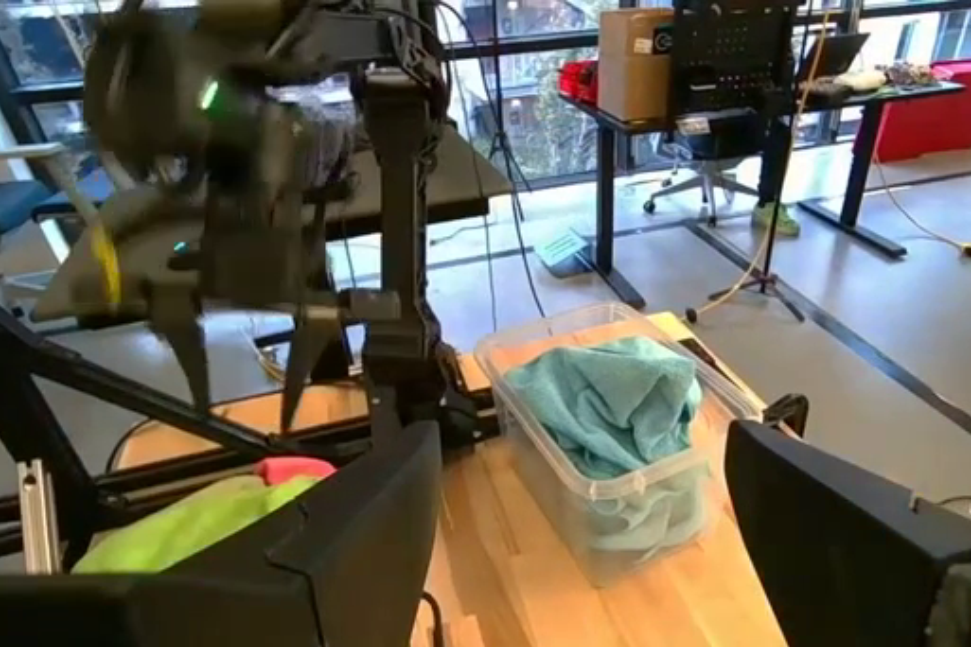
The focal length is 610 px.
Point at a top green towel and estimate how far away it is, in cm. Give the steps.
Position in the image: (612, 394)
Edge pixels: (547, 431), (693, 366)
Size in the image = √((693 - 547)² + (431 - 366)²) = 160 px
True size ≈ 13.7 cm
Distance from the camera = focal length × true size / size in the image = 610 × 13.7 / 160 = 52.2 cm
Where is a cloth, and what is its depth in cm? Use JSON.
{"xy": [233, 502], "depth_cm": 59.2}
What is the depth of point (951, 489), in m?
1.748
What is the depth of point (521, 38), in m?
3.333
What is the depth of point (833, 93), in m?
2.461
